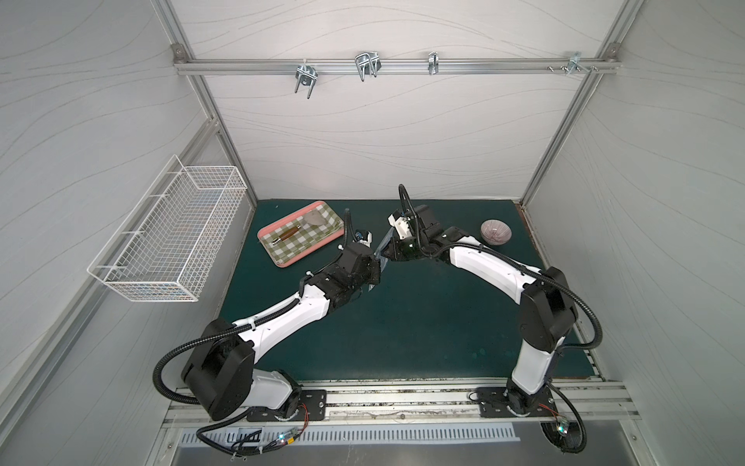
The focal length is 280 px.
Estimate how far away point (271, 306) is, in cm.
51.3
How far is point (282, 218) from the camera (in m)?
1.160
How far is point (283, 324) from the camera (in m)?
0.492
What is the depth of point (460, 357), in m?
0.829
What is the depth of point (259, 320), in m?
0.466
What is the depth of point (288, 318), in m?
0.506
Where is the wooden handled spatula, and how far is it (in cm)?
(313, 216), 115.7 cm
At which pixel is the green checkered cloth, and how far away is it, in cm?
(307, 229), 113.2 cm
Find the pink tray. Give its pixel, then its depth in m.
(286, 240), 1.093 m
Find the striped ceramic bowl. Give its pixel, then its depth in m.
(495, 232), 1.116 m
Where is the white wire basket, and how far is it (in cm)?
(191, 210), 77.0 cm
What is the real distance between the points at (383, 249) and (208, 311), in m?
0.608
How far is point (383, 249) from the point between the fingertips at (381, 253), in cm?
2.7
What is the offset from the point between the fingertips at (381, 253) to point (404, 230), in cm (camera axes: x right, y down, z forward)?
6.5, -7.0, -4.9
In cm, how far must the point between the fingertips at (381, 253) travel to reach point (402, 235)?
11.0
